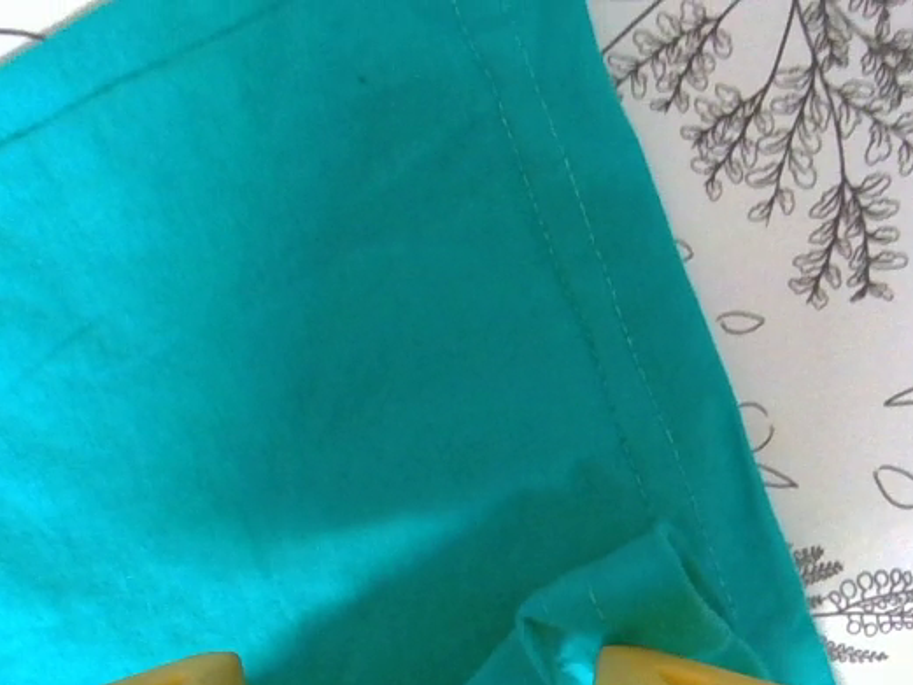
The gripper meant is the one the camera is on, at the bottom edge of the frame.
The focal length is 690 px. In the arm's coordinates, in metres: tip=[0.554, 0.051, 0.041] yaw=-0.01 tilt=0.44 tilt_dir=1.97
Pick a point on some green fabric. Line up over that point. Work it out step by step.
Green fabric: at (276, 331)
Spot straight below the gripper: (440, 634)
Gap right in the image ≈ -0.026 m
Gap up in the image ≈ 0.050 m
Image right, in the arm's axes = (cos(yaw), sin(yaw)) = (cos(-0.01), sin(-0.01)) = (1.000, -0.010)
Image up, in the arm's axes = (-sin(yaw), cos(yaw)) = (0.010, 1.000)
Move = gap right × image right + gap up × image up = -0.026 × (1.000, -0.010) + 0.050 × (0.010, 1.000) = (-0.025, 0.050) m
Goal = tip + move = (0.554, 0.051) + (-0.025, 0.050) = (0.529, 0.101) m
Length of the move = √((-0.025)² + 0.050²) = 0.056 m
Lined up already (within 0.02 m)? 0.056 ≥ 0.02, so no
